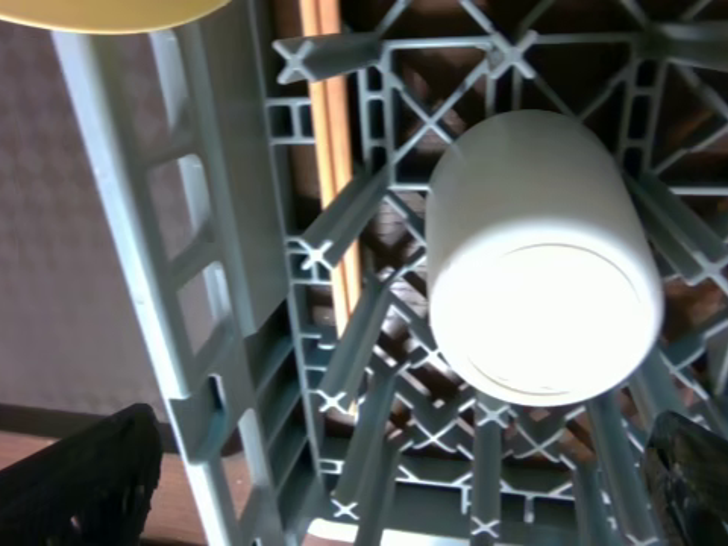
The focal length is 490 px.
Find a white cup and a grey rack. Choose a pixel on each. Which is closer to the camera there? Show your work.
White cup: pixel (545, 281), depth ≈ 12.0 cm
Grey rack: pixel (363, 480), depth ≈ 19.9 cm
Compare the depths: 12.0 < 19.9
Closer to the camera: white cup
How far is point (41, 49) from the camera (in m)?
0.223
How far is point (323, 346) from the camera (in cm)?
25.2
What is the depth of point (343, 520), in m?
0.291
